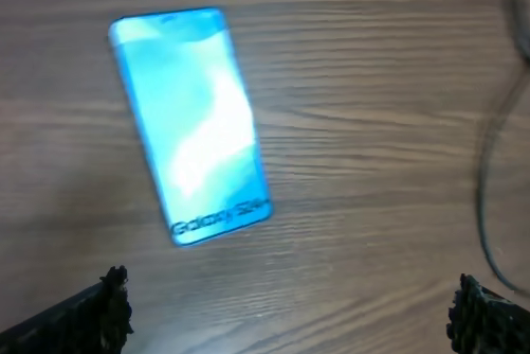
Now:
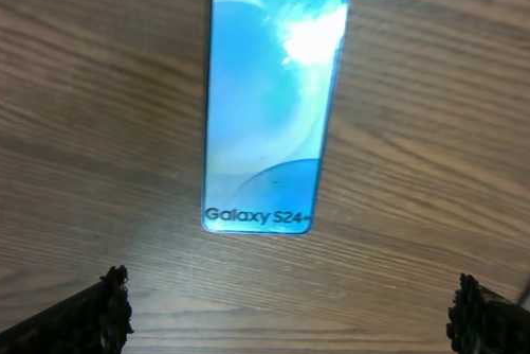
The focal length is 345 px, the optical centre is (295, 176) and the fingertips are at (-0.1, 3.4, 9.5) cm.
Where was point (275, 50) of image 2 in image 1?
[183, 65]
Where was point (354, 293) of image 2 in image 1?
[340, 262]
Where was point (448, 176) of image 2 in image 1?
[365, 127]
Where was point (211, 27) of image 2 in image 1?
[120, 66]
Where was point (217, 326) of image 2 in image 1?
[227, 353]
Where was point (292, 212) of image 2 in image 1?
[250, 200]
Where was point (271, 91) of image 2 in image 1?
[191, 96]
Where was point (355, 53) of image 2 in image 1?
[247, 53]
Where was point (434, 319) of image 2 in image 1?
[421, 260]
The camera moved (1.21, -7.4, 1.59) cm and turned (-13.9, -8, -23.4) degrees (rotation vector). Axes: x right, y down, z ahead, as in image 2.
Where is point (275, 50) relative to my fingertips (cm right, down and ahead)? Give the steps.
Match in image 1: (183, 65)
Lens distortion: small
Corrected for the turn = (183, 65) rotated by (13.9, 8, 23.4) degrees = (298, -62)
Parallax in y = -62 - 50 = -112 px
Pixels from centre = -62 - 176 = -238 px
Depth = (focal length * move down - pixels from centre * move ahead) / parallax = (345 * (-7.4) - (-238) * 1.59) / (-112) = (-2553 - (-378.42)) / (-112) = -2174.58 / (-112) = 19.4 cm
Right of the camera = (x - centre x) * depth / focal length = (275 - 295) * 19.4 / 345 = -1.1 cm
Down from the camera = (y - centre y) * depth / focal length = (50 - 176) * 19.4 / 345 = -7.1 cm
From the fingertips = (right, down, depth) - fingertips = (-1.1, -7.1, 19.4) - (-0.1, 3.4, 9.5) = (-1.0, -10.5, 9.9) cm
Between the fingers? no
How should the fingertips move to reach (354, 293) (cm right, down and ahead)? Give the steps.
Match in image 1: (340, 262)
Lens distortion: small
Corrected for the turn = (340, 262) rotated by (13.9, 8, 23.4) degrees = (365, 200)
Parallax in y = 200 - 293 = -93 px
Pixels from centre = 200 - 176 = 24 px
Depth = (focal length * move down - pixels from centre * move ahead) / parallax = (345 * (-7.4) - 24 * 1.59) / (-93) = (-2553 - 38.16) / (-93) = -2591.16 / (-93) = 27.9 cm
Right of the camera = (x - centre x) * depth / focal length = (354 - 295) * 27.9 / 345 = 4.8 cm
Down from the camera = (y - centre y) * depth / focal length = (293 - 176) * 27.9 / 345 = 9.5 cm
From the fingertips = (right, down, depth) - fingertips = (4.8, 9.5, 27.9) - (-0.1, 3.4, 9.5) = (4.9, 6.1, 18.4) cm
Between the fingers? no
